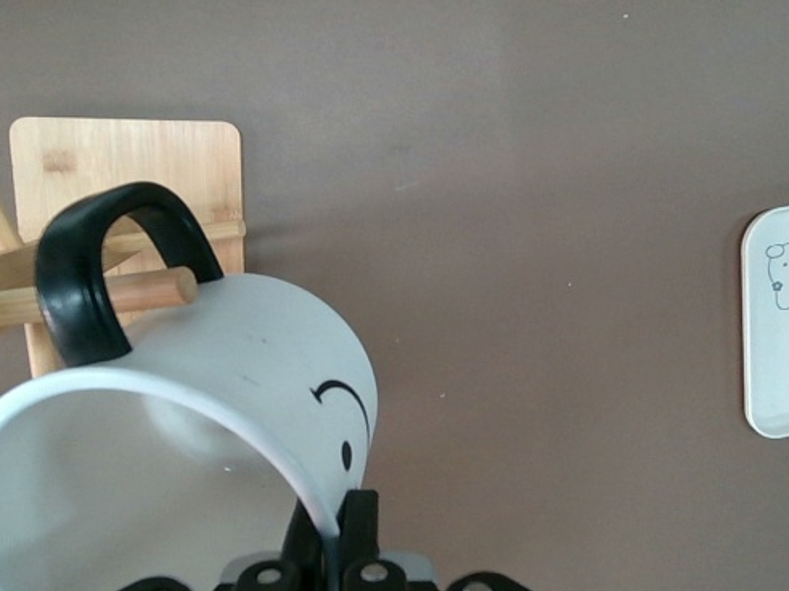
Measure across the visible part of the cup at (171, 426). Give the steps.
Physical size ≈ 8.4 cm
Endpoints: (2, 395), (364, 462)
Apparent size = √((364 − 2)² + (462 − 395)²) = 368 px
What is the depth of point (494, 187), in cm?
50.6
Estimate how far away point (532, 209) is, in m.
0.514
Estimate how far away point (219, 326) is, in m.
0.151
